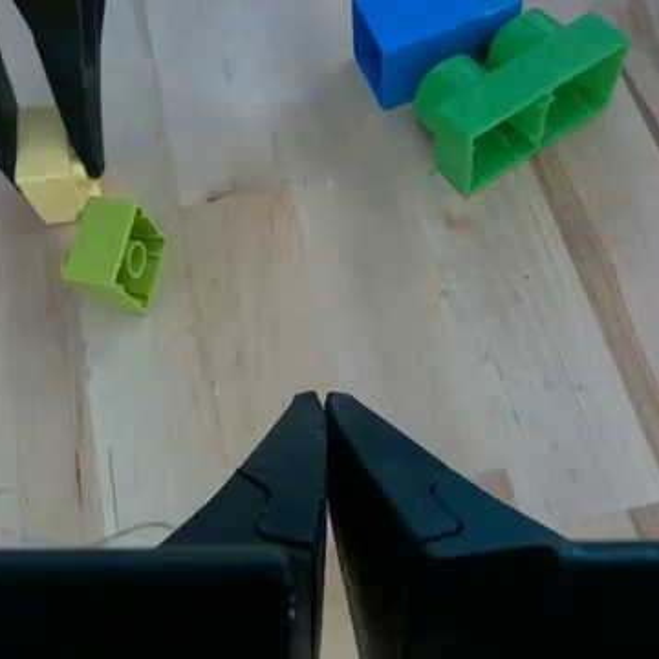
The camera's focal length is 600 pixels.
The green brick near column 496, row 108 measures 4.2 cm across.
